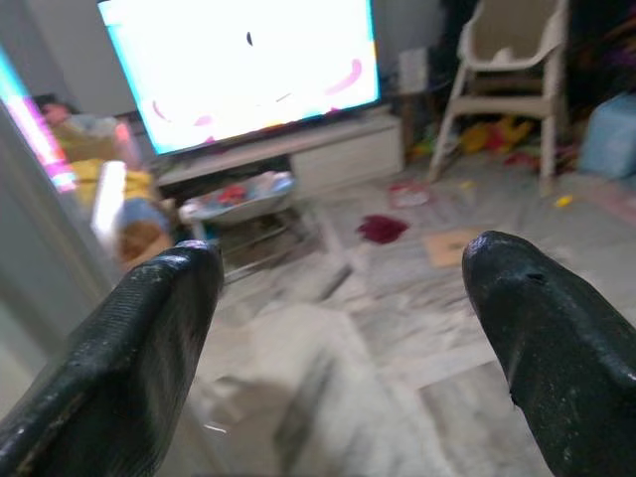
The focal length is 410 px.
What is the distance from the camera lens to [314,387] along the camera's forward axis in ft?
3.474

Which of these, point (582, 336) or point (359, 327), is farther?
point (359, 327)

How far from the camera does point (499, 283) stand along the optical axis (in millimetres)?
82

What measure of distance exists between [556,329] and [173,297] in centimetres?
6.6

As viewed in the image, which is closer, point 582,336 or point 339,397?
point 582,336

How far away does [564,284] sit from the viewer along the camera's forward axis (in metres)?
0.069

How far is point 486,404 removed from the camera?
36.97 inches

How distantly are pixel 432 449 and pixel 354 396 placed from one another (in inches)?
8.69

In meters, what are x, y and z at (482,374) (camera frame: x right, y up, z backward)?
(0.401, -0.343, -1.007)

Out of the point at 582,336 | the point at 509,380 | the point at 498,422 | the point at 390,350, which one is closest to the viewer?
the point at 582,336

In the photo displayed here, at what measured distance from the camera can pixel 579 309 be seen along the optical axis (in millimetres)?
64

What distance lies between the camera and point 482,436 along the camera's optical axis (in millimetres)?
883

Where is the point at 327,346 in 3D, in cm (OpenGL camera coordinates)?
(1.6, -31.8, -117.5)

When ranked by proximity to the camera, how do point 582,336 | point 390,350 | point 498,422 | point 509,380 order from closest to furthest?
point 582,336
point 509,380
point 498,422
point 390,350

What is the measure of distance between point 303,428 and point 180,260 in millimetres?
993

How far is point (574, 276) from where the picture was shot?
0.242 ft

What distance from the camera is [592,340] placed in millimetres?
60

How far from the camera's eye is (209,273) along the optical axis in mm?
91

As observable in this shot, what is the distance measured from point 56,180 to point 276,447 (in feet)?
2.867

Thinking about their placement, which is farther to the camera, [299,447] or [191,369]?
[299,447]

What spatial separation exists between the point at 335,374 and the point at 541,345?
1070 millimetres

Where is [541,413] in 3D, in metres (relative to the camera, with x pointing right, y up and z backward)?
(0.039, -0.031, -0.071)
